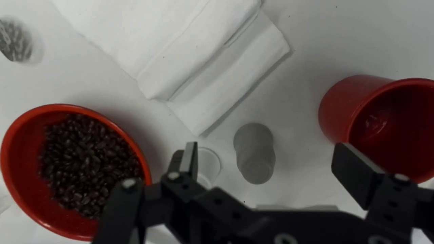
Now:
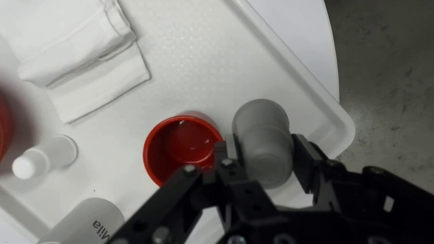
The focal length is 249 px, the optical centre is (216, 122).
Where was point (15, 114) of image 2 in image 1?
[137, 140]
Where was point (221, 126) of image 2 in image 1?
hidden
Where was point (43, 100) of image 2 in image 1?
[164, 116]
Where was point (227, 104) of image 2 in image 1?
[399, 52]
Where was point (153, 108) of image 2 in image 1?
[298, 87]
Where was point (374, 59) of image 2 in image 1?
out of view
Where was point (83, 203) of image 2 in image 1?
hidden
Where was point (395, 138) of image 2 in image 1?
out of view
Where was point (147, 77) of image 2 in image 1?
[287, 50]
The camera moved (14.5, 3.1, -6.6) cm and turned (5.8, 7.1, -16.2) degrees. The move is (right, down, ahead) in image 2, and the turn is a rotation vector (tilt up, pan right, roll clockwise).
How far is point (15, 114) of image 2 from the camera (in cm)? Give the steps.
Same point in image 1: (137, 140)
Lens distortion: small
Without the rotation = (137, 140) rotated by (-5.8, -7.1, 16.2) degrees = (95, 138)
Parallax in x = 95 − 15 = 80 px
Pixels from centre = 95 − 216 = -121 px
Depth = (focal length × move right − pixels from centre × move ahead) ÷ parallax = (249 × 14.5 − (-121) × (-6.6)) ÷ 80 = (3610.5 − 798.6) ÷ 80 = 2811.9 ÷ 80 = 35.1 cm
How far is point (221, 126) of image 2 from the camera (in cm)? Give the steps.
Same point in image 1: hidden, so can't triangulate
Depth ≈ 34.6 cm
